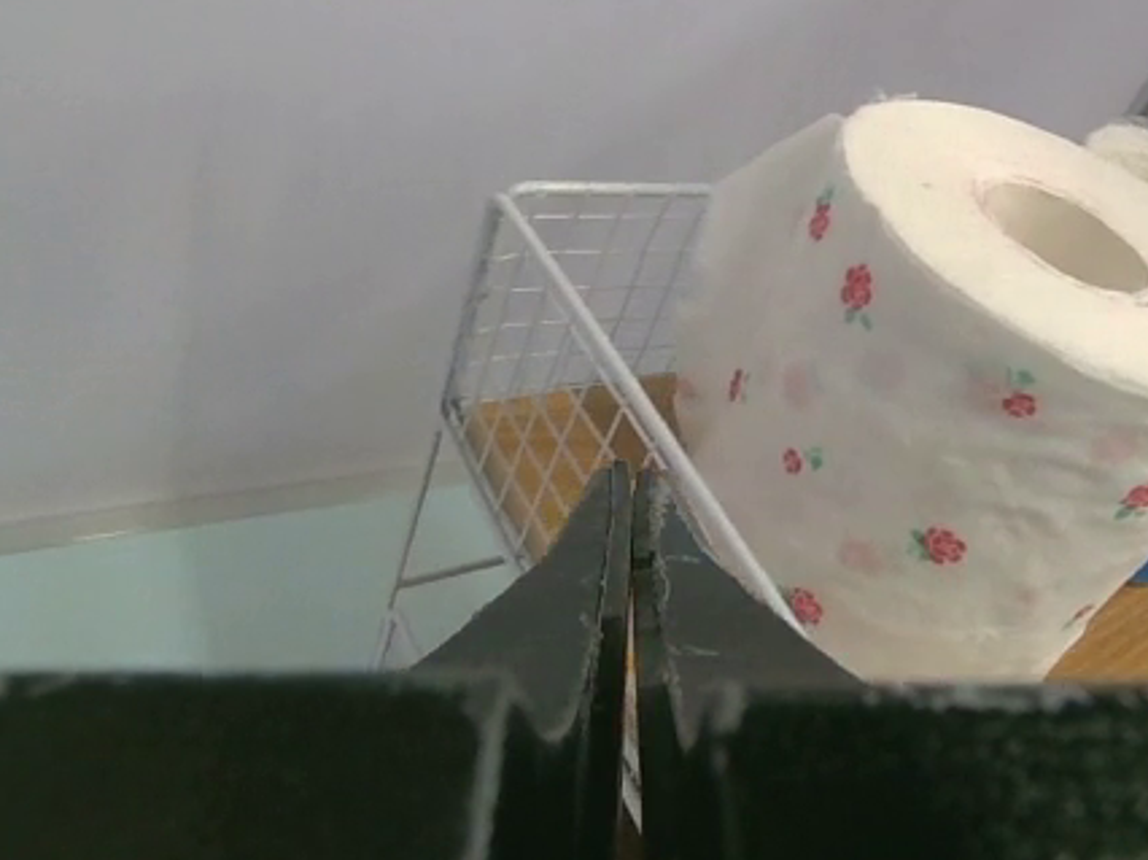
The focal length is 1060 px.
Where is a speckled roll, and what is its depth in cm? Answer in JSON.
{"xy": [958, 405], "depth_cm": 20.1}
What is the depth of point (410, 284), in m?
0.685
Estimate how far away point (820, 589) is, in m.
0.240
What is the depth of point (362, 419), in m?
0.754
